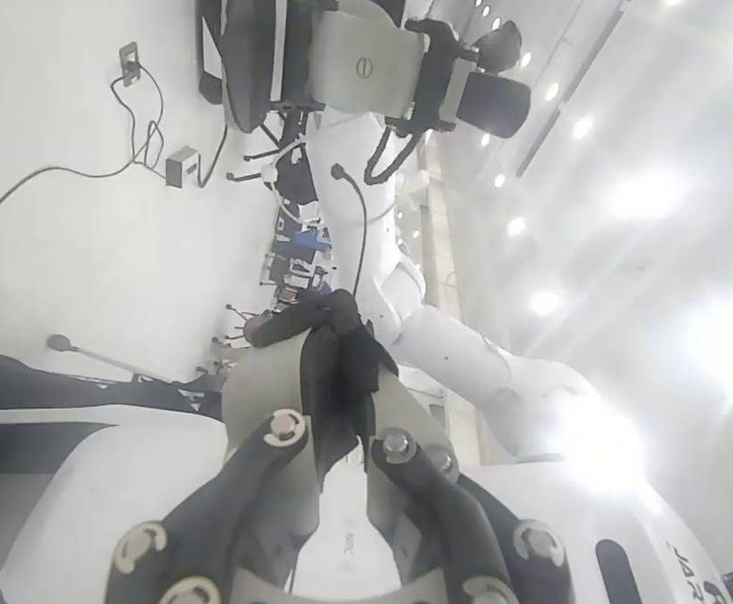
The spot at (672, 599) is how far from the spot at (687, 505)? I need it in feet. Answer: 16.9ft
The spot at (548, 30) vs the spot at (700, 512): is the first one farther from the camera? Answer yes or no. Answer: Yes
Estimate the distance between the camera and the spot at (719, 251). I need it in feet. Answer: 13.2ft
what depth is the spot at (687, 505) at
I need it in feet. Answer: 13.1ft
